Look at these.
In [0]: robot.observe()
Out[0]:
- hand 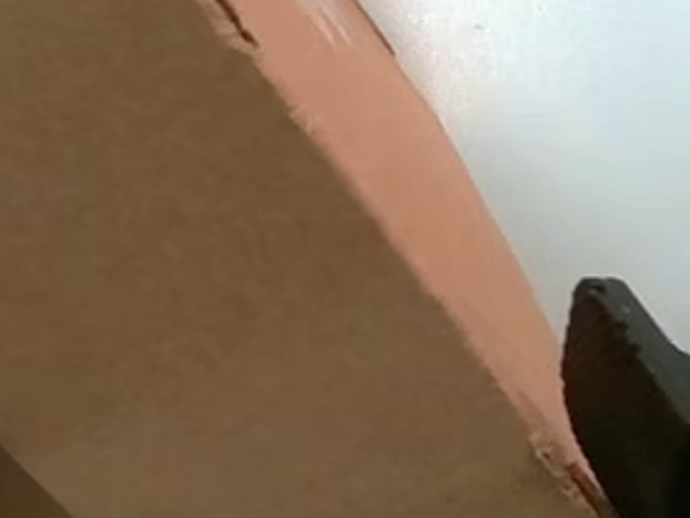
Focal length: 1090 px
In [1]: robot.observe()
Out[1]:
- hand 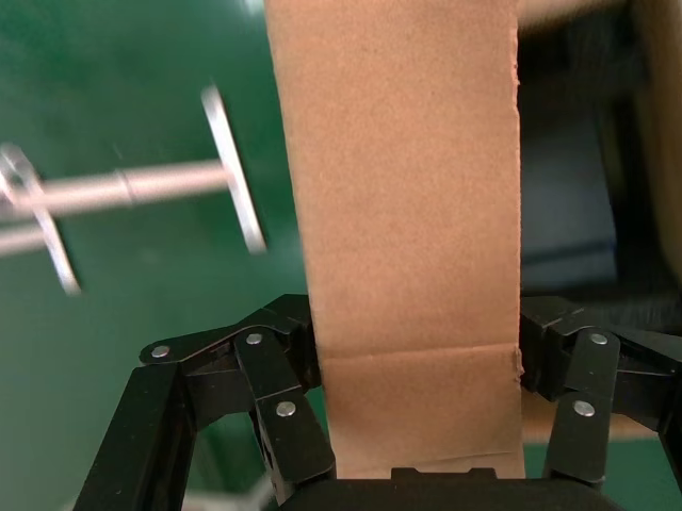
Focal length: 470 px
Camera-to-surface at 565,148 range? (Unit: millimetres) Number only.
568
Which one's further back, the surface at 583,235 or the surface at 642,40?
surface at 583,235
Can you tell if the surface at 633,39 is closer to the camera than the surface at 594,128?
Yes
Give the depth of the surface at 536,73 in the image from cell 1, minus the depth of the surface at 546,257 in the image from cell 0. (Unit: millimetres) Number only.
83
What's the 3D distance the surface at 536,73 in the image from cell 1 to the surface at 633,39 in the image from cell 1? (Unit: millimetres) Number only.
101
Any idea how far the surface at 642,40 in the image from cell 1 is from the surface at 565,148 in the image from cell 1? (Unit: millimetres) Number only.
143
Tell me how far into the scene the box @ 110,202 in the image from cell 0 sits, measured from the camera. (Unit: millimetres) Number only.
112
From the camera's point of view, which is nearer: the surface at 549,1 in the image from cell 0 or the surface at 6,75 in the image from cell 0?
surface at 6,75 in the image from cell 0
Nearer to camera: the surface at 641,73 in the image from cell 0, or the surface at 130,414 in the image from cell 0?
surface at 130,414 in the image from cell 0
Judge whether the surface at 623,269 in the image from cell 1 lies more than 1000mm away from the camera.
No
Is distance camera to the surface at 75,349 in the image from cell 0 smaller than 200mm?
Yes
